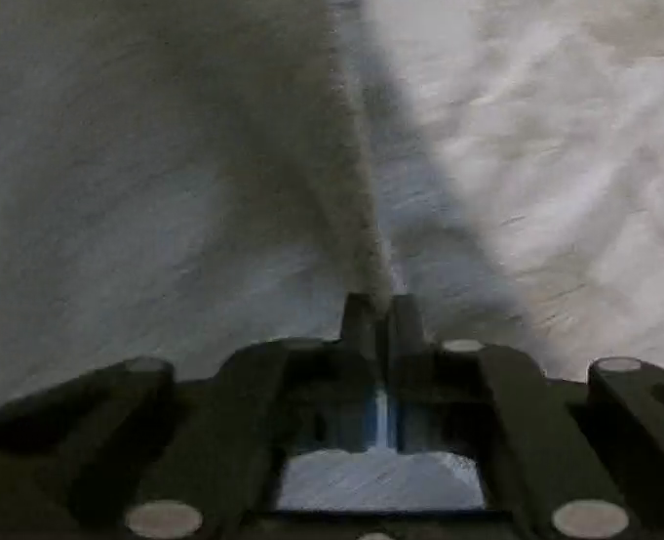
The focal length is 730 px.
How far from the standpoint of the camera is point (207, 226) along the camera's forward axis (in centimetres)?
17.7

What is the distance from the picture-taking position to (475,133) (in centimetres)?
18.0

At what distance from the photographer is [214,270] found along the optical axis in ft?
0.568

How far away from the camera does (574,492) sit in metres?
0.064

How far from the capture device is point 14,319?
174mm

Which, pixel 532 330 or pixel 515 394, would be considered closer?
pixel 515 394

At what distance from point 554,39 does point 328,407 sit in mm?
131

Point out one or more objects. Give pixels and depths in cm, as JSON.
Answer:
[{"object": "pants", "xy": [19, 130], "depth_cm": 19.3}]

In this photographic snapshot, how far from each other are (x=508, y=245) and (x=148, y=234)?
8.8 cm

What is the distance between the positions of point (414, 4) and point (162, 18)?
0.074 meters

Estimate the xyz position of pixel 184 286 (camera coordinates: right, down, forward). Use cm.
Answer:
(-3.5, 0.4, 17.2)

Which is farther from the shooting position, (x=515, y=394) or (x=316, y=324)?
(x=316, y=324)

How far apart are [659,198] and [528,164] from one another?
3.5 centimetres

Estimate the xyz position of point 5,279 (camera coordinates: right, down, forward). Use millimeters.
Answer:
(-85, 5, 178)

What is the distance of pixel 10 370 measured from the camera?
0.169 metres

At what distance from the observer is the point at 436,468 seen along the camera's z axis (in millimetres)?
150

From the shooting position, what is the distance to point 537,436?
0.249ft
